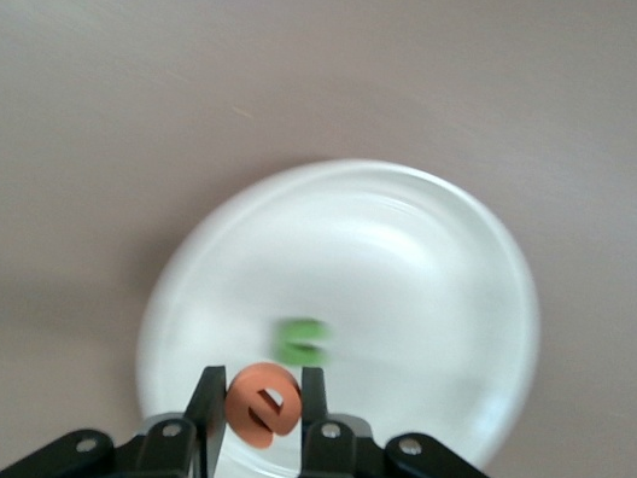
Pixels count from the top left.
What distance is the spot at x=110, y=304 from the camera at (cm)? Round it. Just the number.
22

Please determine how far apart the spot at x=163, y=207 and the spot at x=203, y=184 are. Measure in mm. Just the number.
22

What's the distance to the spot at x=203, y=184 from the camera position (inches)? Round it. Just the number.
9

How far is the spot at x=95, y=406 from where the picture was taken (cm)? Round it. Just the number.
23

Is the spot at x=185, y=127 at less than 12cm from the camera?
No

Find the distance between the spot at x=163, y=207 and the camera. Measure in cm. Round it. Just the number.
22

